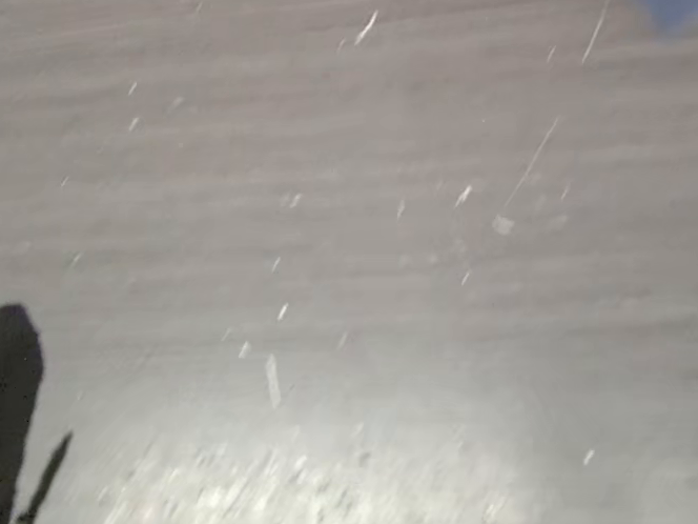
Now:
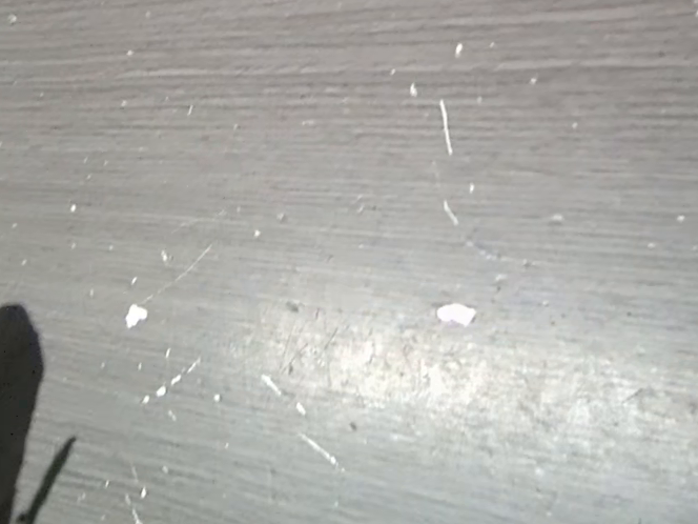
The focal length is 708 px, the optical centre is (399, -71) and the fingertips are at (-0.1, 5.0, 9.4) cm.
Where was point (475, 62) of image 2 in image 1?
[297, 321]
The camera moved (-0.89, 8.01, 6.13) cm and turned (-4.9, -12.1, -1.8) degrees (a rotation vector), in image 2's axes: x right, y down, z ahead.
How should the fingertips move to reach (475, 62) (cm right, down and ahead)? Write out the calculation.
Same point in image 1: (297, 321)
Lens distortion: small, but non-square pixels can throw off triangulation
Depth by eye ≈ 23.7 cm
Right of the camera ≈ 2.5 cm
Down from the camera ≈ 4.2 cm
From the fingertips = (right, down, depth) − fingertips = (2.5, 4.2, 23.7) − (-0.1, 5.0, 9.4) = (2.6, -0.8, 14.3) cm
Between the fingers? no
